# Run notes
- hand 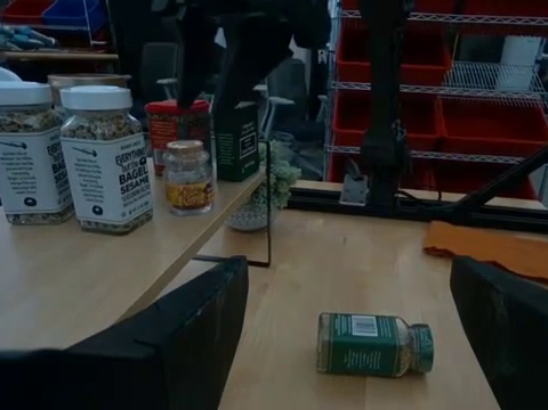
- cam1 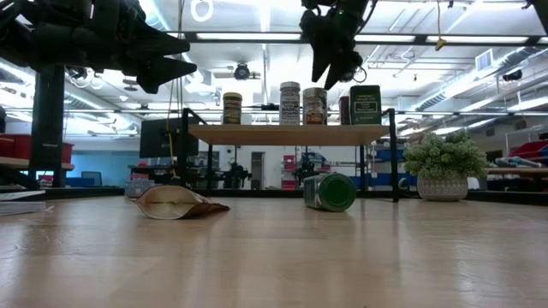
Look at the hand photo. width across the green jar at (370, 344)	5.6 cm
